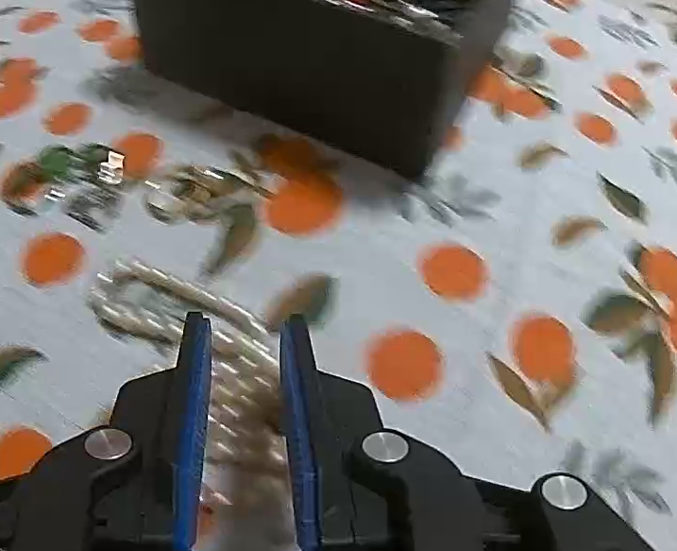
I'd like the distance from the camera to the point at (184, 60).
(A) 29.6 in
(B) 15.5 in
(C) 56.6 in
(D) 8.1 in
(D)
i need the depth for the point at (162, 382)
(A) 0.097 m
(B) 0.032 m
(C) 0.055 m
(A)
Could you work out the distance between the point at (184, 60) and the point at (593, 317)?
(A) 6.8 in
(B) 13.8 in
(A)
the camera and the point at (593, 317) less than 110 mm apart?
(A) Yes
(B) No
(B)
